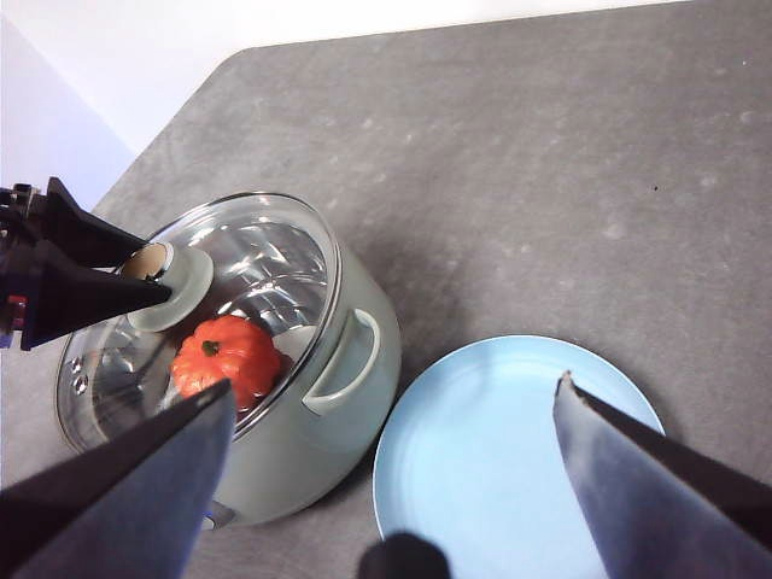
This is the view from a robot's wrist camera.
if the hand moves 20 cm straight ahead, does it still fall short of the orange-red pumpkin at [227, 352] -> yes
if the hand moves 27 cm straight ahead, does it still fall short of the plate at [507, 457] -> no
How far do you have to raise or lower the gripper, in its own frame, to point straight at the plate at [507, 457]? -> down by 18.3 cm
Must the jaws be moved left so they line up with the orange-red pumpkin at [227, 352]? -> yes
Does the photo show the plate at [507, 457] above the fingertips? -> no
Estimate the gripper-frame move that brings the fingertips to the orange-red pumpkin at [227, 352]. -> left by 12.6 cm, down by 12.2 cm and forward by 25.1 cm
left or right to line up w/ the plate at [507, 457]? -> right
